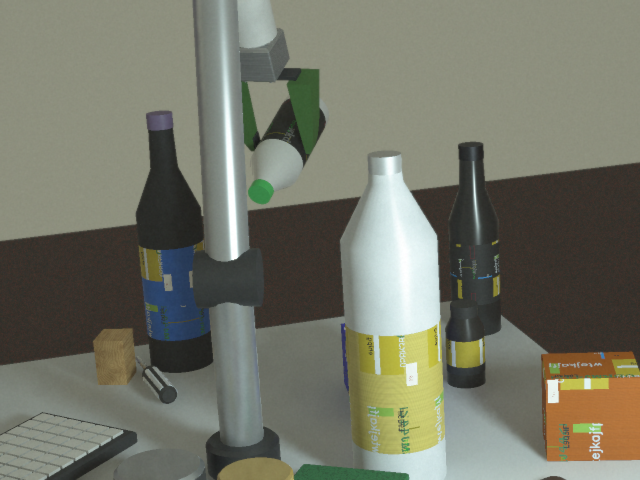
**Question:** The bottle near column 465, row 345 is how far from the camera, in meters?
**Answer:** Roughly 1.47m from the viewpoint.

**Question:** the depth at the box near column 591, row 406, in meters?
**Answer:** Maybe 1.27m.

**Question:** Which is nearer to the camera, would you say: the block near column 115, row 356 or point column 635, row 442?
**Answer:** I'd say point column 635, row 442.

**Question:** Point column 621, row 393 — depth, in meters?
**Answer:** The depth is 1.27m.

**Question:** What is the distance between the block near column 115, row 356 and the bottle near column 465, row 345, measured point to point, in meters?
**Answer:** About 0.40m, straight-line.

**Question:** between point column 137, row 337 and point column 434, row 469 which is further from camera
**Answer:** Point column 137, row 337 is farther.

**Question:** Let me check the distance from the box near column 591, row 406 to point column 473, row 331. I need it in meters.
**Answer:** 0.22m or so.

**Question:** Estimate how far point column 278, row 396 lies from point column 137, row 337 in the physical scene. I need it in meters.
**Answer:** They're about 2.95m apart.

